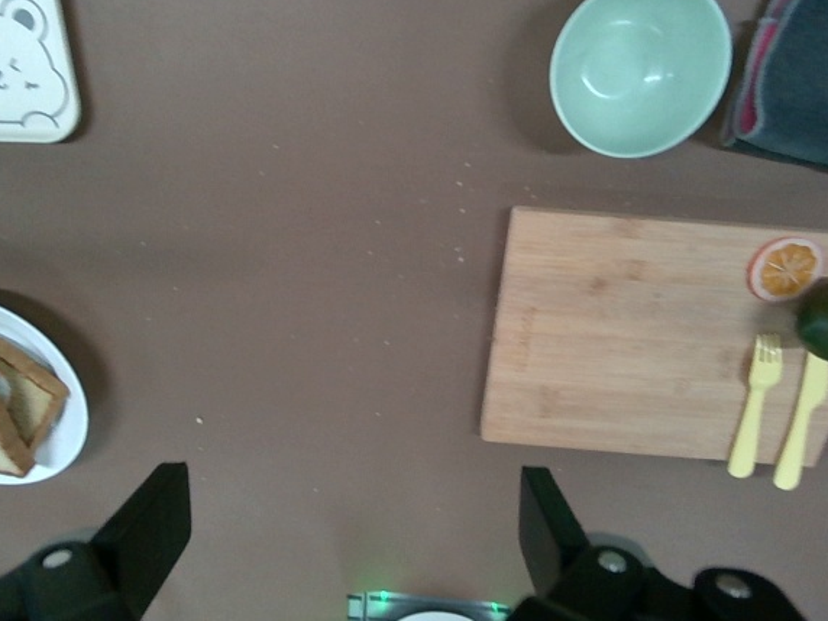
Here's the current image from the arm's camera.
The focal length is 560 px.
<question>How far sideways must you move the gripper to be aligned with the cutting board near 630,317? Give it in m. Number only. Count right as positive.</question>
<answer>+0.220</answer>
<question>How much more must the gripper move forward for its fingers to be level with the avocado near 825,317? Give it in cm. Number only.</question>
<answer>27.5</answer>
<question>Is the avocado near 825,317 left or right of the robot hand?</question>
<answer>right</answer>
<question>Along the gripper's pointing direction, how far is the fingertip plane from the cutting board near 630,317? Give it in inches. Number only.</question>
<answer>13.0</answer>
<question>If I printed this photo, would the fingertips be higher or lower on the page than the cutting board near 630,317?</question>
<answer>lower</answer>
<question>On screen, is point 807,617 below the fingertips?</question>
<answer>yes</answer>
